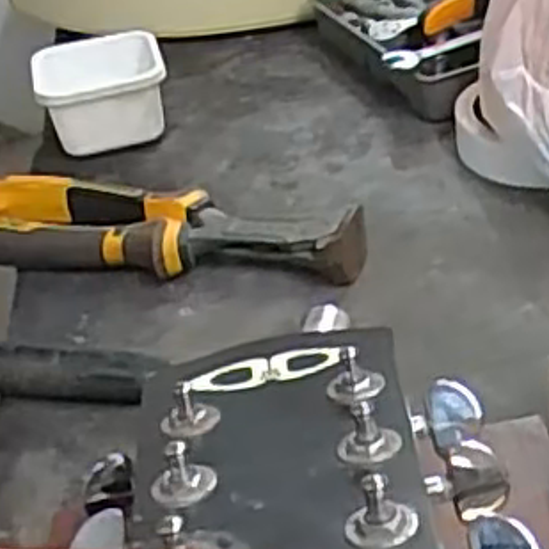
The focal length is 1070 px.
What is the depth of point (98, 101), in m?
0.615
